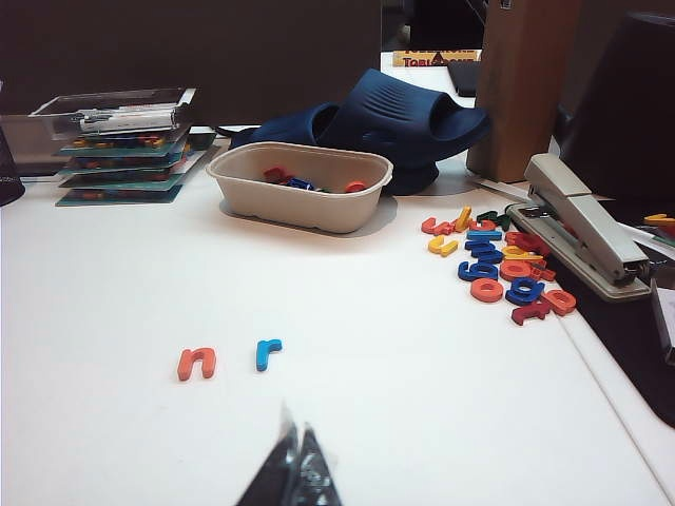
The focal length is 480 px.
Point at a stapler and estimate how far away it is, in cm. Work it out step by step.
Position in the image: (563, 213)
Edge pixels: (528, 181), (643, 296)
Apparent size = √((643 − 528)² + (296 − 181)²) = 163 px
Physical size ≈ 14.6 cm
Depth = focal length × physical size / apparent size = 480 × 14.6 / 163 = 43.0 cm
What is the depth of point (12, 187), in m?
0.56
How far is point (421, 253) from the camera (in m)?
0.43
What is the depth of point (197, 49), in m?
0.65
